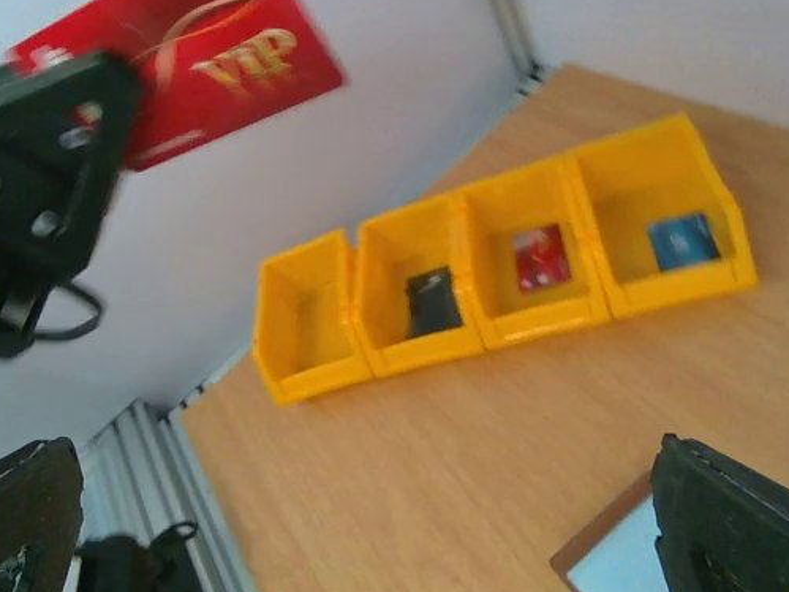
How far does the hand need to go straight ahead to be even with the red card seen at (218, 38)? about 10.6 centimetres
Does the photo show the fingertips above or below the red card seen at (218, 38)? below
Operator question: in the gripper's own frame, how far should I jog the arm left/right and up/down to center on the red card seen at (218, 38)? left by 4.0 centimetres; up by 5.1 centimetres
